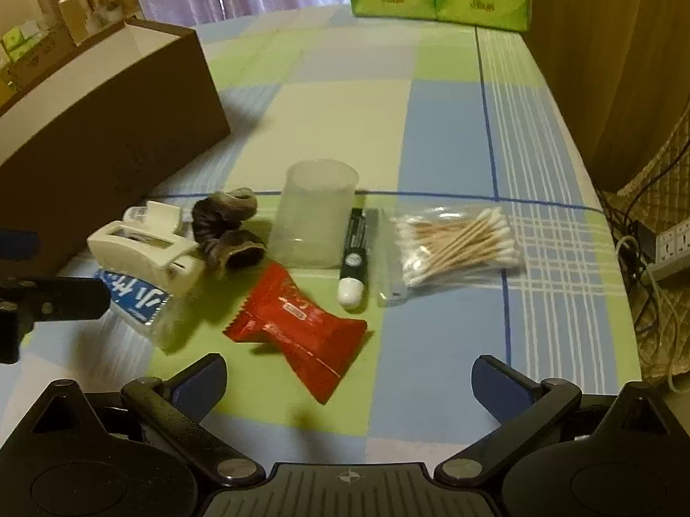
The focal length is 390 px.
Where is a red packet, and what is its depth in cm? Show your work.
Location: (299, 322)
Endpoints: (246, 298), (349, 367)
Apparent span = √((349 − 246)² + (367 − 298)²) = 124 px
Actual span ≈ 7.1 cm
Distance from the camera = focal length × actual span ÷ apparent span = 390 × 7.1 ÷ 124 = 22.3 cm
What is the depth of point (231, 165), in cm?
33.5
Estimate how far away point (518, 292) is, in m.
0.23
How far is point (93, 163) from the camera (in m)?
0.27
